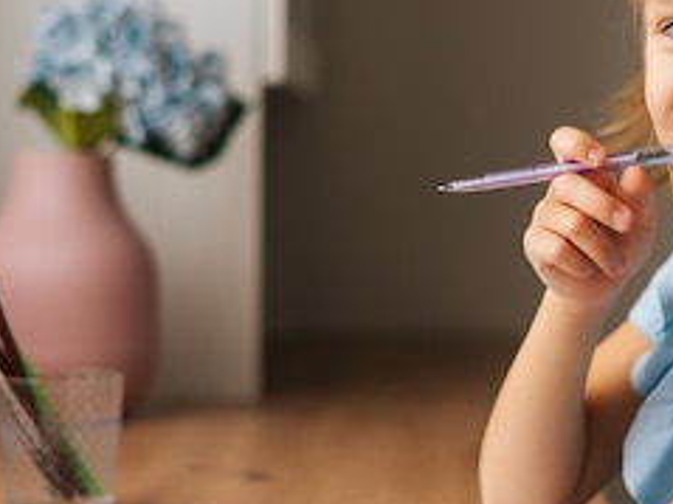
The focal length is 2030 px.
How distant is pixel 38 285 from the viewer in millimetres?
1766

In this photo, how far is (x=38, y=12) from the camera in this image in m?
1.91

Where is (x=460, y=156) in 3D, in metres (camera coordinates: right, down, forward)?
(0.16, -0.12, 2.59)

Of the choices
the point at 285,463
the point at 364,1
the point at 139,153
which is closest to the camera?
the point at 285,463

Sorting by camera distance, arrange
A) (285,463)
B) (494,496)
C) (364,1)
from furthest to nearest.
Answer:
(364,1)
(285,463)
(494,496)

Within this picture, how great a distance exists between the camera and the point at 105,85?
174 centimetres

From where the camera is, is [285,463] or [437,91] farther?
[437,91]

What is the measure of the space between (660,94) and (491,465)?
0.28 metres

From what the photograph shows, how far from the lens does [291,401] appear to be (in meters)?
1.93

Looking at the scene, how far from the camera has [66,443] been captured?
4.43 feet

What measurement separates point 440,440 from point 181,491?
1.01 feet

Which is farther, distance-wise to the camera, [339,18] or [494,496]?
[339,18]

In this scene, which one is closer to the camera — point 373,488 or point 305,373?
point 373,488

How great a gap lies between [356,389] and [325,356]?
0.32 m

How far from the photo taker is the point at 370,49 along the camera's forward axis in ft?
8.46

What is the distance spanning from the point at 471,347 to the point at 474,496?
1029 millimetres

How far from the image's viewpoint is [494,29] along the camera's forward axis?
2.58 metres

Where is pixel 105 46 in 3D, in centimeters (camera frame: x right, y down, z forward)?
(-20, -17, 174)

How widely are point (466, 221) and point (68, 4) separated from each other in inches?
36.4

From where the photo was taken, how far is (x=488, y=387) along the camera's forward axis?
205 cm

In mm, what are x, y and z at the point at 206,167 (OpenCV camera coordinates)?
(-122, -80, 1940)

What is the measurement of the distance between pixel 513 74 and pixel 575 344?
1.36 m

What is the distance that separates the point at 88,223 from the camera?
178cm
